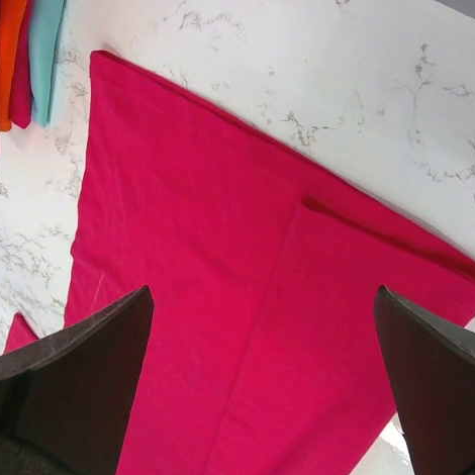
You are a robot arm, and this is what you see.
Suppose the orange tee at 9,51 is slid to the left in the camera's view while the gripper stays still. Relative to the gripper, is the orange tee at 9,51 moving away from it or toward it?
away from it
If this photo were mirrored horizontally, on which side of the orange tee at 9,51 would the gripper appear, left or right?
left
